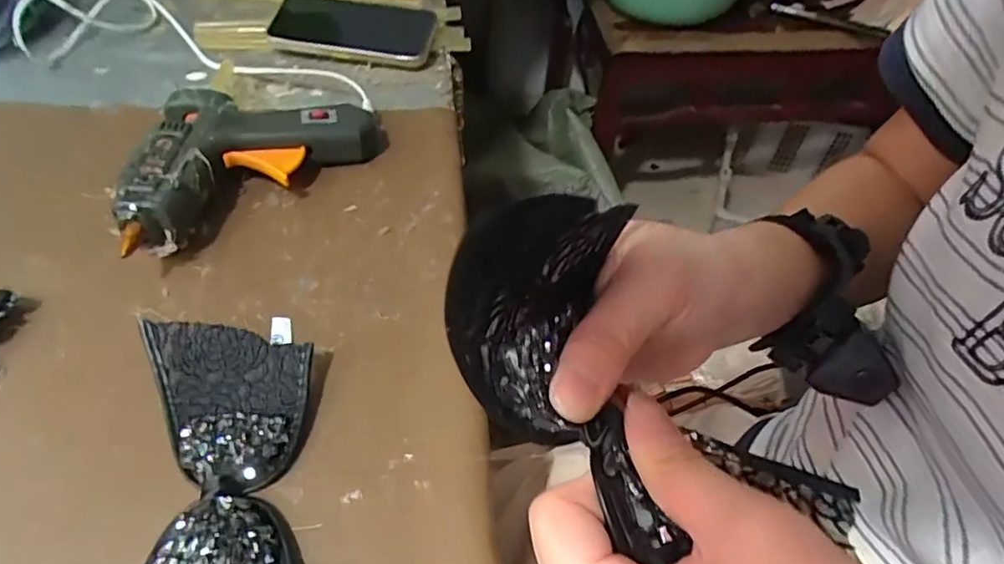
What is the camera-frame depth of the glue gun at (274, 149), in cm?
43.2
